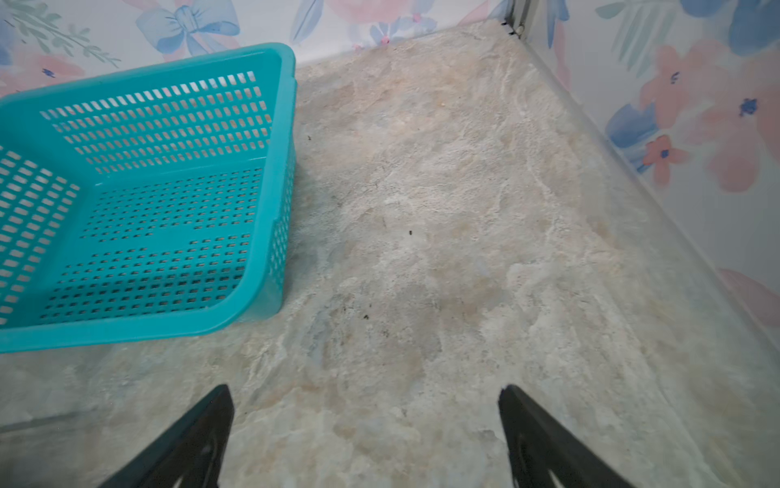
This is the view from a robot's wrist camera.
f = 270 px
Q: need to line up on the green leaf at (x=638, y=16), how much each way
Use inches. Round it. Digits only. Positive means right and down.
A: +11, -6
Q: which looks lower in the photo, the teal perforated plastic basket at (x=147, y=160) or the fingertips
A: the fingertips
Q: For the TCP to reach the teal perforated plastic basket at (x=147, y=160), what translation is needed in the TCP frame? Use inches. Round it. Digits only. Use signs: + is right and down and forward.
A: -12, -1, +12
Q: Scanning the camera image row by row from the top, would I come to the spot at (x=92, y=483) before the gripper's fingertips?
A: no
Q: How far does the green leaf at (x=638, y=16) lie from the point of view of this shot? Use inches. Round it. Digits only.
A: 11
